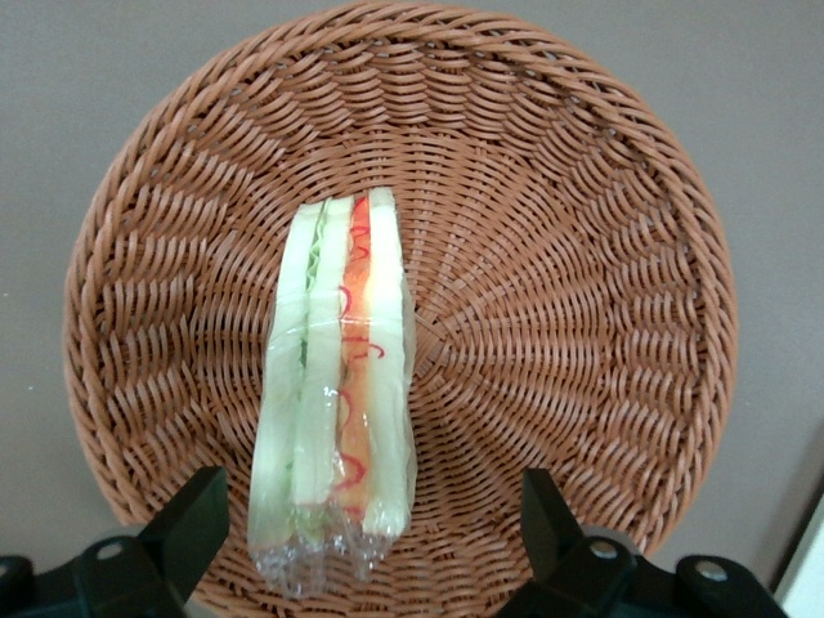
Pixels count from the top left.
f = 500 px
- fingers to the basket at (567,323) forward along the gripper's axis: 10 cm
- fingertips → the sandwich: 3 cm
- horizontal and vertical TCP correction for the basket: right: 9 cm and up: 3 cm
